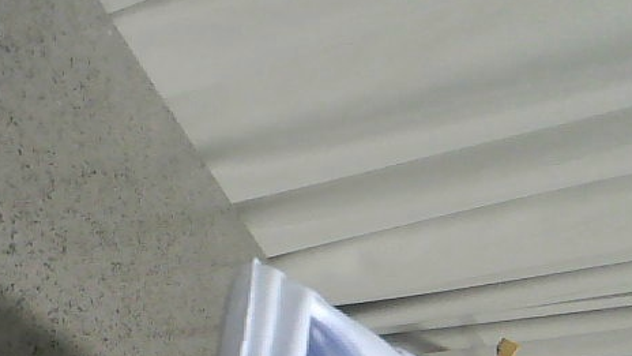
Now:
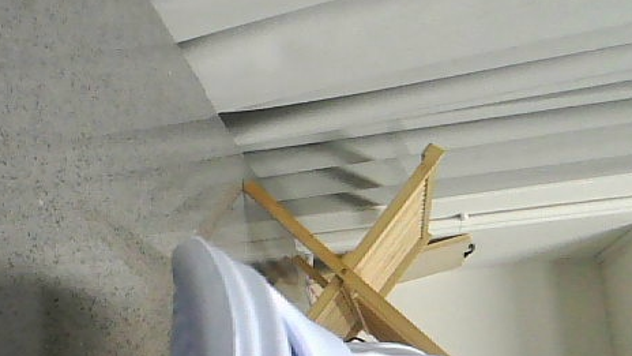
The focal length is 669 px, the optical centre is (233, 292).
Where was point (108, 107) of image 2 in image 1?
[220, 324]
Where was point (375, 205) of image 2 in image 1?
out of view
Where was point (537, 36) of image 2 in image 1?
[598, 248]
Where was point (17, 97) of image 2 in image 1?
[159, 330]
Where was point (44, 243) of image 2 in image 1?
out of view
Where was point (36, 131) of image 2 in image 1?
[170, 354]
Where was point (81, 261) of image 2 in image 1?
out of view
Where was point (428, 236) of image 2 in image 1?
out of view
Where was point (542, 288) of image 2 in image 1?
out of view
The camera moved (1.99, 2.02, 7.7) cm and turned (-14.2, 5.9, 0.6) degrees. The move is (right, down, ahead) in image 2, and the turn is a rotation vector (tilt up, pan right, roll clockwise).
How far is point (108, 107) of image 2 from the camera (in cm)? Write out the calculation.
Same point in image 1: (220, 324)
Lens distortion: small
With the camera's turn undone = (220, 324) rotated by (14.2, -5.9, -0.6) degrees = (149, 156)
Shift in y = 156 − 107 = 49 px
Pixels from centre = 156 − 292 = -136 px
Depth = (focal length × move down − pixels from centre × move ahead) / shift = (669 × 2.02 − (-136) × 7.7) / 49 = (1351.38 − (-1047.2)) / 49 = 2398.58 / 49 = 49.0 cm
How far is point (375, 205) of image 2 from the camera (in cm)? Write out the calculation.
Same point in image 1: out of view, so can't triangulate
Depth ≈ 131.8 cm
